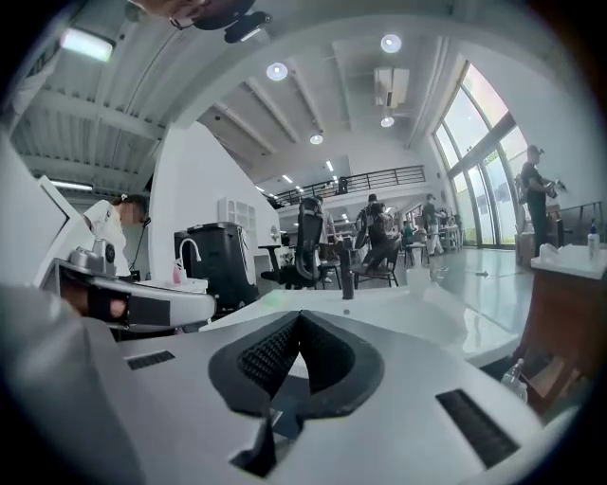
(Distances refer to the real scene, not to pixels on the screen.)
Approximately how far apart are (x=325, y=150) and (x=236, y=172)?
432.9 cm

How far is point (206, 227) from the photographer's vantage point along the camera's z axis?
1.333 metres

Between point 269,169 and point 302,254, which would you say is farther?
point 269,169

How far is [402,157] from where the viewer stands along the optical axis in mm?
4737

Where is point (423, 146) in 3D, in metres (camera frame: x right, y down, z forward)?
(4.596, -3.638, 3.951)

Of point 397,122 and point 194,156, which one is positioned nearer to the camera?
point 194,156

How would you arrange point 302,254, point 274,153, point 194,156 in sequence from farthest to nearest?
point 274,153 > point 194,156 > point 302,254

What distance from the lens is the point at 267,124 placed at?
4962 mm

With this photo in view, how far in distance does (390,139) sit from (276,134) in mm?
4966

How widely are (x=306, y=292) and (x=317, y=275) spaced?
728 millimetres

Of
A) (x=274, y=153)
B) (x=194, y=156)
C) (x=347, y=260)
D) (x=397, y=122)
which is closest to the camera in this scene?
(x=347, y=260)

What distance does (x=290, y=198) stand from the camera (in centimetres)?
687.9

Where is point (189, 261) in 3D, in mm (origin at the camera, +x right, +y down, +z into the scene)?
(-1354, 251, 1420)

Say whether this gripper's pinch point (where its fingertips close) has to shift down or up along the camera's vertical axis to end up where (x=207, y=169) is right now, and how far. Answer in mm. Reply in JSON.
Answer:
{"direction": "up", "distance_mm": 1540}

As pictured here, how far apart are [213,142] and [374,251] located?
13.065 feet

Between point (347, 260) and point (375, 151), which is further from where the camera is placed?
point (375, 151)

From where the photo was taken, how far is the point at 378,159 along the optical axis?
5.108 meters

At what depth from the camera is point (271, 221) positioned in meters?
4.593

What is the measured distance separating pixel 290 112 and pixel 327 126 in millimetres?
1687

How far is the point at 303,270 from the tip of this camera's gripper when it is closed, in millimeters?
1145

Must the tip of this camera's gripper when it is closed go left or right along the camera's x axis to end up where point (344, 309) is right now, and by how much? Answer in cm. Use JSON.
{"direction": "right", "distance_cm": 13.8}

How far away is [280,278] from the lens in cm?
126.9

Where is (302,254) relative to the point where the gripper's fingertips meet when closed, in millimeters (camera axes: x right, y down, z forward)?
(-10, 70, 1169)

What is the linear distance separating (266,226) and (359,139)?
17.680 ft

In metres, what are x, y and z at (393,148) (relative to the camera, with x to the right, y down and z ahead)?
(3.713, -3.861, 4.797)

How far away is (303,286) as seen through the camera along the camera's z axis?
1.351 meters

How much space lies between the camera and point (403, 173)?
482.3cm
